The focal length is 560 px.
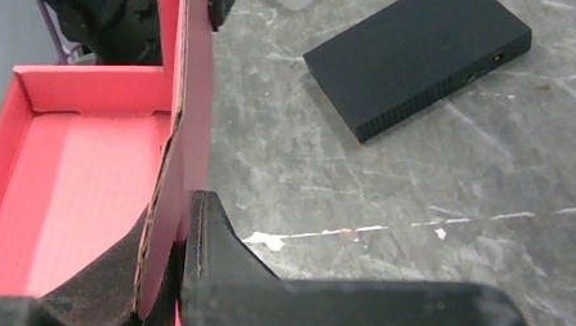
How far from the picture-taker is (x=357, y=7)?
56.3cm

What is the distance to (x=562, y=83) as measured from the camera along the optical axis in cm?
46.1

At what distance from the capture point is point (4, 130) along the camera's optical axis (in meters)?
0.216

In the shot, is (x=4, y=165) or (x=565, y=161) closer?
(x=4, y=165)

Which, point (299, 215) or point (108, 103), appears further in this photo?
point (299, 215)

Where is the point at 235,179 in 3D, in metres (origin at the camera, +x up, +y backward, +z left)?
(-0.015, -0.501, 0.049)

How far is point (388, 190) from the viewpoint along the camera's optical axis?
45.7cm

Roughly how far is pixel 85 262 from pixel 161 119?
7.0 cm

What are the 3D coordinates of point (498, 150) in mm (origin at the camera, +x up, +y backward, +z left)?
(11, -448, -157)

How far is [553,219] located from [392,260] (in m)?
0.111

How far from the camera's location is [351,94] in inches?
18.86

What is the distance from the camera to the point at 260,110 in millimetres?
533

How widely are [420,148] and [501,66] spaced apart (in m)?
0.099

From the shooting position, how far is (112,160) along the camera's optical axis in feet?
0.723

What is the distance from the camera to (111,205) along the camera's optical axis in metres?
0.208

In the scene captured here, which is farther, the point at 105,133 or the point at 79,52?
the point at 79,52

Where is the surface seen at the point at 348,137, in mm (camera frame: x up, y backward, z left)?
(23, -491, -50)

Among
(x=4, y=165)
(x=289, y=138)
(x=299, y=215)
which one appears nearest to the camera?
(x=4, y=165)

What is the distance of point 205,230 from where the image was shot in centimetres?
10.9

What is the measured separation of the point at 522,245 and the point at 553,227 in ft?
0.079

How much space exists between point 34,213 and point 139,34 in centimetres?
40.5

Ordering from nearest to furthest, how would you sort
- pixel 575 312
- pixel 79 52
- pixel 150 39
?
pixel 575 312 → pixel 150 39 → pixel 79 52

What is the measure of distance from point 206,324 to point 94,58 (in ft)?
2.096
